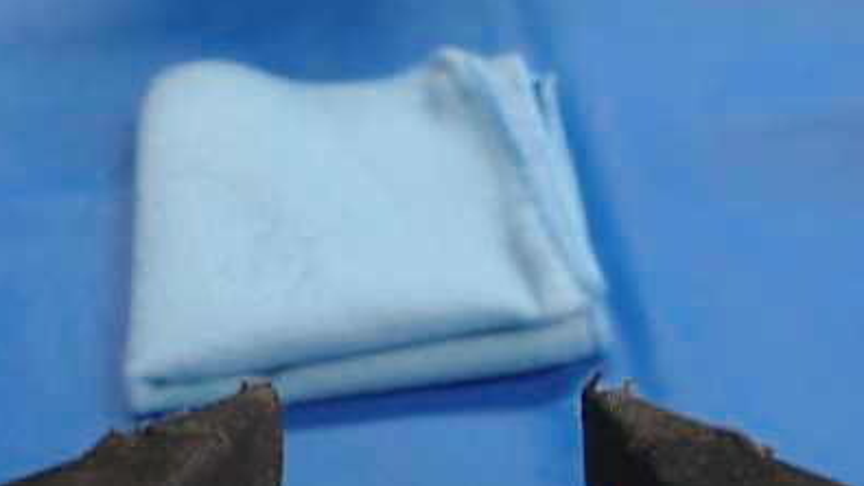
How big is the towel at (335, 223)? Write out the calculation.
Physical size ≈ 14.8 cm
Edges: (134, 239), (583, 205)
Size in pixels = √((583 − 134)² + (239 − 205)²) = 450 px
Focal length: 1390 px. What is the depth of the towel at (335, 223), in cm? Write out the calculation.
Depth = focal length × physical size ÷ size in pixels = 1390 × 14.8 ÷ 450 = 45.7 cm
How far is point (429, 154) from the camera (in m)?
0.475
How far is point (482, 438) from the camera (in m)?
0.406
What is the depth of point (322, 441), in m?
0.409
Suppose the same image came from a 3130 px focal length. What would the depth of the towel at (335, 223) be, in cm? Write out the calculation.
Depth = focal length × physical size ÷ size in pixels = 3130 × 14.8 ÷ 450 = 102.9 cm
